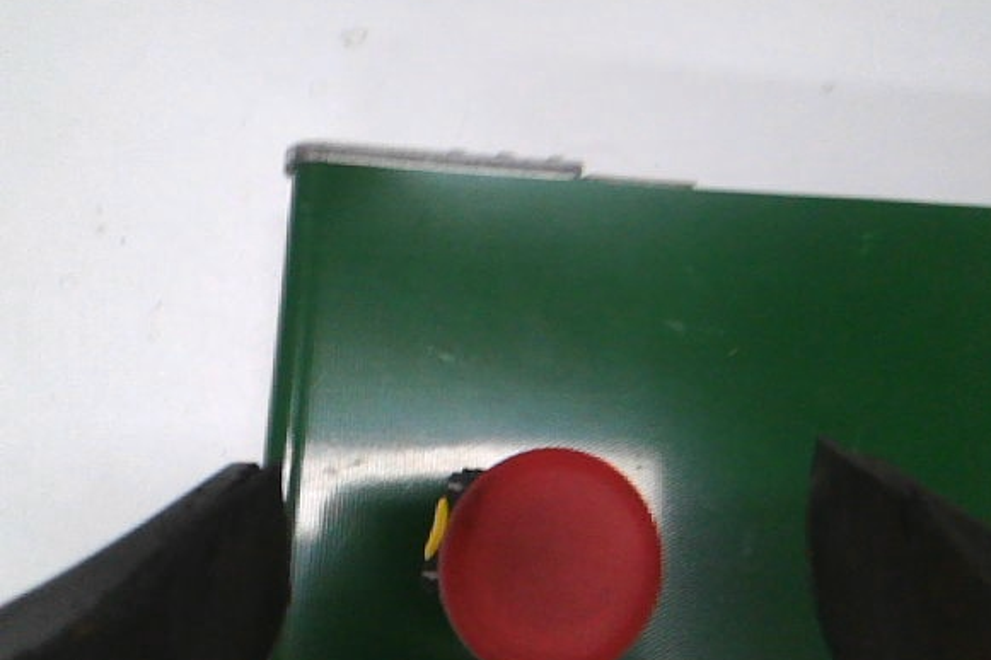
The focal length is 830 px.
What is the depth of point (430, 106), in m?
0.304
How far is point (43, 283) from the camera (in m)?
0.272
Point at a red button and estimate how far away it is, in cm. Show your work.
Position in the image: (551, 544)
Edges: (439, 566), (660, 566)
Size in the image = 660 - 439 = 221 px
Real size ≈ 3.7 cm
Distance from the camera = focal length × real size / size in the image = 830 × 3.7 / 221 = 13.9 cm
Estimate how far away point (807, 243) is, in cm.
23.6
